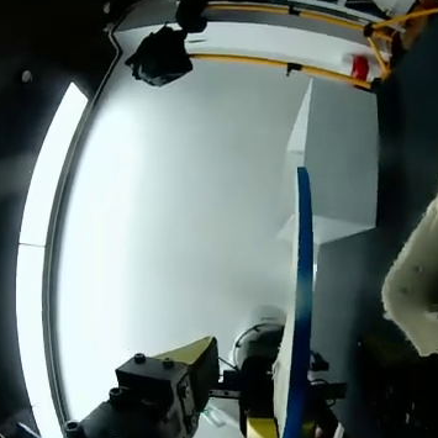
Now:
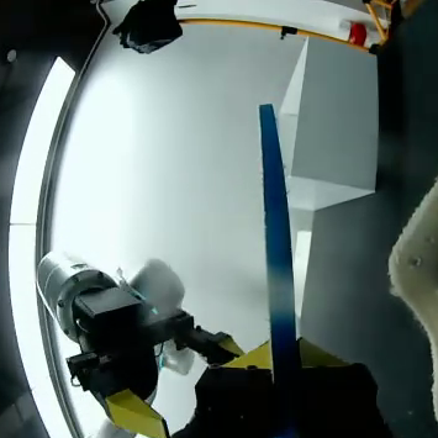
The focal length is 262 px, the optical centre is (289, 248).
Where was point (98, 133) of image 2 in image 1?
[109, 163]
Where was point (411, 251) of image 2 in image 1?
[401, 280]
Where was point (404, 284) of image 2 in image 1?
[395, 309]
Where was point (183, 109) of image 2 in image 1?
[192, 143]
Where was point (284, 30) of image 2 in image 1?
[289, 66]
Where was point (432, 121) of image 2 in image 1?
[426, 158]
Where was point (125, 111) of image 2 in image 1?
[136, 142]
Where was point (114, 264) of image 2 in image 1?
[122, 292]
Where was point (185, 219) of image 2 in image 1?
[194, 251]
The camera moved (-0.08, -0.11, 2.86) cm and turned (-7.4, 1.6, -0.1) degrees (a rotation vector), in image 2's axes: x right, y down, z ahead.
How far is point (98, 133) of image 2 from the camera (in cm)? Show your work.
Same point in image 1: (109, 163)
Lens distortion: too large to triangulate
Depth by eye ≈ 137.6 cm
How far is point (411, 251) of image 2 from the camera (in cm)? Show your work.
Same point in image 1: (401, 280)
Lens distortion: too large to triangulate
Depth by eye ≈ 15.5 cm
